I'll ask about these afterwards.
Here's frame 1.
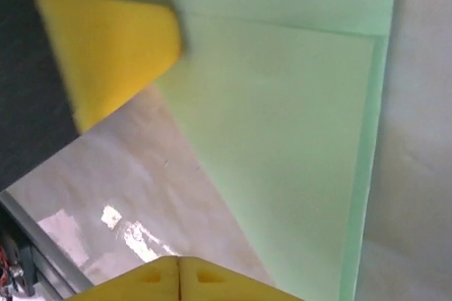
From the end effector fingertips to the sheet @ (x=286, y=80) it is 0.054 m.
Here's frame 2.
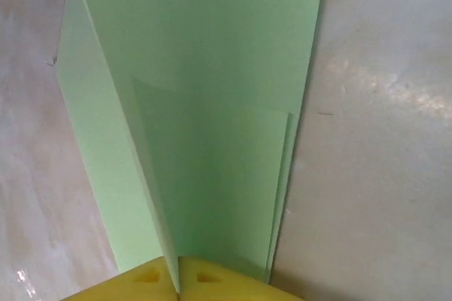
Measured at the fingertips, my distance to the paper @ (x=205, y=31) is 0.059 m.
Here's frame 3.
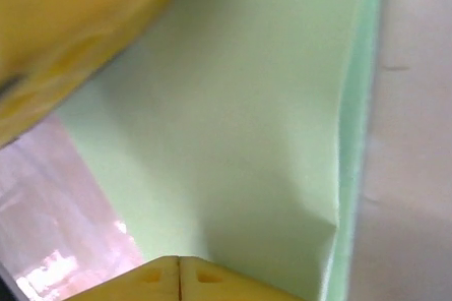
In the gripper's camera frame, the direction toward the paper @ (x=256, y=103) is up.
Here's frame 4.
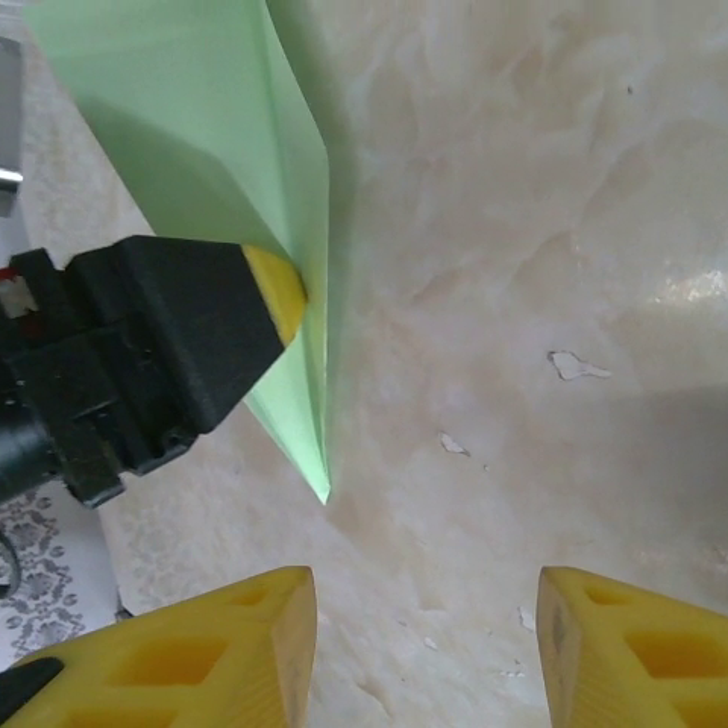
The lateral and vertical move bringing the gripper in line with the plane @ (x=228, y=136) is 0.067 m to the left and 0.056 m up.
